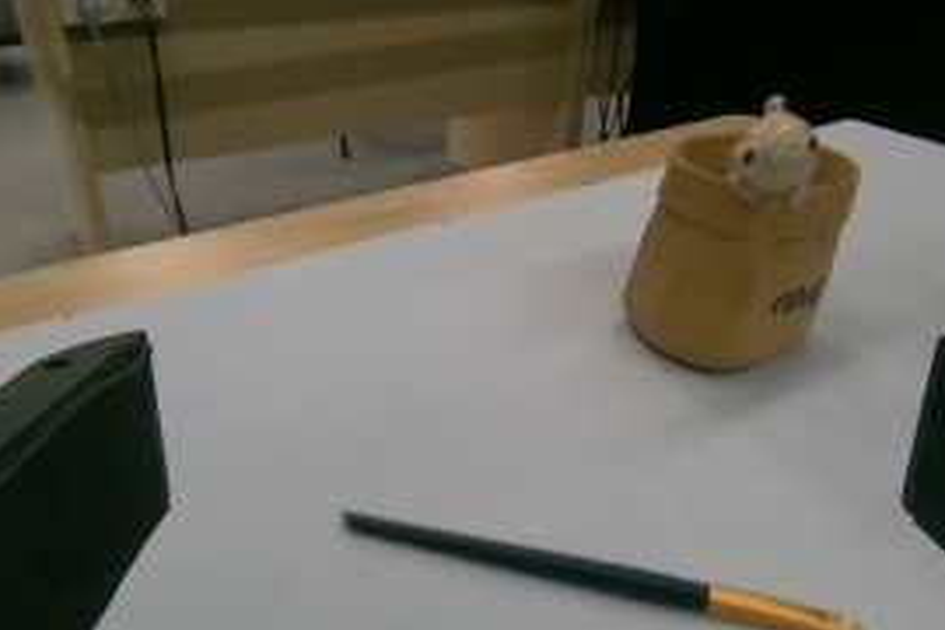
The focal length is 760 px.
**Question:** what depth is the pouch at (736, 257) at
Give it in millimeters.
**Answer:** 283

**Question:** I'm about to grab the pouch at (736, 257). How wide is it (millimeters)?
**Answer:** 72

